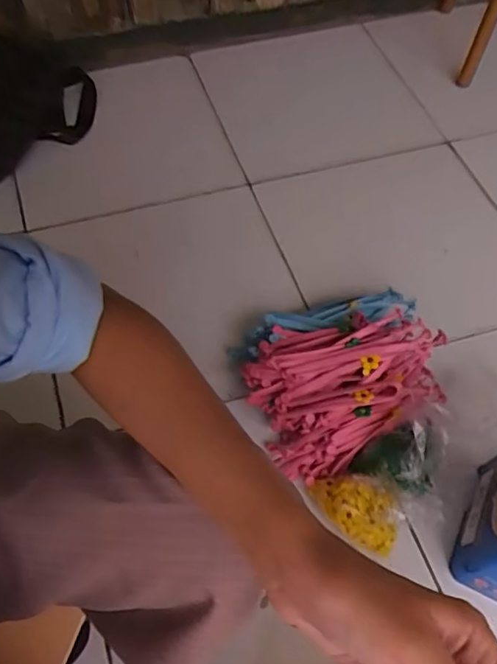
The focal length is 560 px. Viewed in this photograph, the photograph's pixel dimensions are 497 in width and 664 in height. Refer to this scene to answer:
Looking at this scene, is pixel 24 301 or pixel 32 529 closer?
pixel 24 301

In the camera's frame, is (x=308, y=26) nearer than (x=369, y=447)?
No

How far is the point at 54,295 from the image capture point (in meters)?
0.300

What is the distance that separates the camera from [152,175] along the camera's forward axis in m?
0.961

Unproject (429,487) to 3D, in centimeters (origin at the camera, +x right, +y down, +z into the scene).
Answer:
(20.5, 17.8, 64.4)

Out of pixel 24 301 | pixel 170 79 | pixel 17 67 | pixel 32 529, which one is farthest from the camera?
pixel 170 79

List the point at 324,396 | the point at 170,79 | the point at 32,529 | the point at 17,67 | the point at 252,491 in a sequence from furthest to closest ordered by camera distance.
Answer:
1. the point at 170,79
2. the point at 17,67
3. the point at 324,396
4. the point at 32,529
5. the point at 252,491

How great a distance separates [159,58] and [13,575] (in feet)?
3.319

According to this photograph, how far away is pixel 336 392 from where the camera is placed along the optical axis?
0.713 m

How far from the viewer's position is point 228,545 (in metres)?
0.298

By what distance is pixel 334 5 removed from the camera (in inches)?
46.70

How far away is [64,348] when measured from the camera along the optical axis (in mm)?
314

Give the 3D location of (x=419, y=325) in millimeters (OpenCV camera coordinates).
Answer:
(209, -6, 710)

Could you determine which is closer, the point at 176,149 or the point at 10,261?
the point at 10,261

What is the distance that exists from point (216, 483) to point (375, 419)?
0.486 metres

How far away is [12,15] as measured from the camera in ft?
3.203

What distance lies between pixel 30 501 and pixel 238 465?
6.37 inches

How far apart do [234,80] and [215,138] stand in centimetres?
19.6

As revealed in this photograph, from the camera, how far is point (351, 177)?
1.016 m

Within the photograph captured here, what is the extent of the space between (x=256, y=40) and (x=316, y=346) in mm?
737

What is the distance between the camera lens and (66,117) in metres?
1.036

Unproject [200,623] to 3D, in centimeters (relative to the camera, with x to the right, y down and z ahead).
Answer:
(-2.7, 16.8, 30.9)

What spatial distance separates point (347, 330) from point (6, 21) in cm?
80.2
